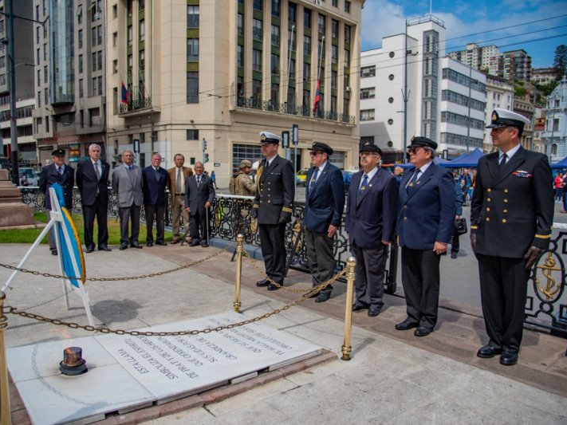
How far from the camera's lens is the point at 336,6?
5335 centimetres

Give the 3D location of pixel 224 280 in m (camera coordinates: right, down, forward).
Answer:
(-1.00, 1.15, 7.67)

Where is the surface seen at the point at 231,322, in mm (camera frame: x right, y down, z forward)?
(-612, 1298, 5322)

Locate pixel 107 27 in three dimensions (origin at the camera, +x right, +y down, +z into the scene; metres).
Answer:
(-19.92, -20.90, 50.84)

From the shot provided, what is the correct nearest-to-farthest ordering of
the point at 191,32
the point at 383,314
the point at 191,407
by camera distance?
the point at 191,407, the point at 383,314, the point at 191,32

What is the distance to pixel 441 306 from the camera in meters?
6.34

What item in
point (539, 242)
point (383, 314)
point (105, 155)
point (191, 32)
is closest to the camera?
point (539, 242)

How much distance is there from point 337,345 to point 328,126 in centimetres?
4980

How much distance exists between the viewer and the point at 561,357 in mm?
4547

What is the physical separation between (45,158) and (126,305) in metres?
73.1

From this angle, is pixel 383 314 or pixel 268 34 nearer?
pixel 383 314

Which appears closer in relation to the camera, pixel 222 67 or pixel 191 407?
pixel 191 407

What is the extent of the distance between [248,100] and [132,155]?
35.6m

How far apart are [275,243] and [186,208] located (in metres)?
4.35

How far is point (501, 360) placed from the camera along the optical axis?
14.5ft

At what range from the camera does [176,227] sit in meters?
11.5

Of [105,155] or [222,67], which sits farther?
[105,155]

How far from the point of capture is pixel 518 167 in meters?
4.36

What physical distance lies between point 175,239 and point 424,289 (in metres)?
7.50

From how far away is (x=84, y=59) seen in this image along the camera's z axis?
56475 millimetres

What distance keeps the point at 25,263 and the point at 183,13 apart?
38541 millimetres

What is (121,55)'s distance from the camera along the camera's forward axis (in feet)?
157

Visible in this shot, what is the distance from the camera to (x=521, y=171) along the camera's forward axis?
4.34 metres
